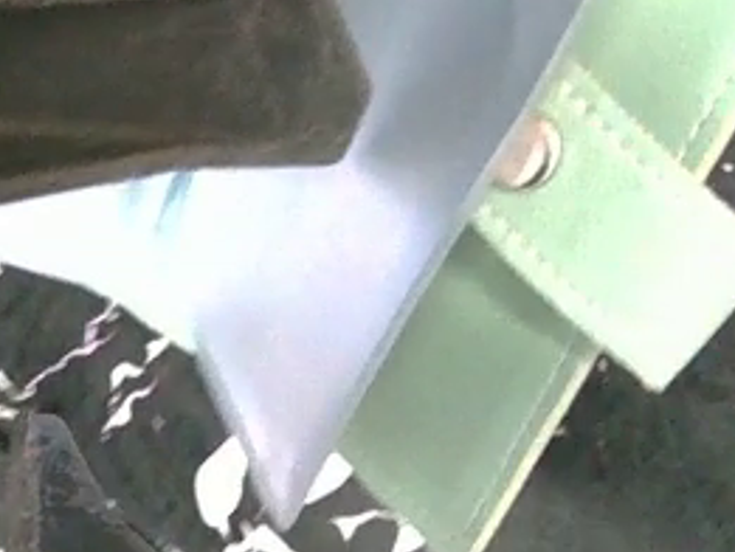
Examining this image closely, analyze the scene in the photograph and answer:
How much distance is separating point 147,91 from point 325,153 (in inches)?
1.18

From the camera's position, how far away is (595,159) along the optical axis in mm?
166

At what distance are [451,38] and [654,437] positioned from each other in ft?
0.246

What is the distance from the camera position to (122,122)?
0.137 metres

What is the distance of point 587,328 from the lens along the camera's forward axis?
6.87 inches

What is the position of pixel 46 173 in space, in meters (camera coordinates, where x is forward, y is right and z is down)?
(0.127, -0.034, -0.011)

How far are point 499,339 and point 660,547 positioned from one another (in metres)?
0.046

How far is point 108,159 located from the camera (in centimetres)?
13.3

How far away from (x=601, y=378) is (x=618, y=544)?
0.090 feet

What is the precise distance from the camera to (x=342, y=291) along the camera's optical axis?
0.579 feet

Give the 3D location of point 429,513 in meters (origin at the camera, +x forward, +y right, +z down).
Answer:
(0.197, 0.009, 0.037)

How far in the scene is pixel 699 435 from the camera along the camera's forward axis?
0.652 ft

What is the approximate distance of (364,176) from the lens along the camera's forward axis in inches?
6.85

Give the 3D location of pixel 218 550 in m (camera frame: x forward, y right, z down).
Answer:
(0.227, -0.028, 0.051)

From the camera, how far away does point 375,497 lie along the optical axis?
0.216m

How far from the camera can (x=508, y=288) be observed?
18.3cm
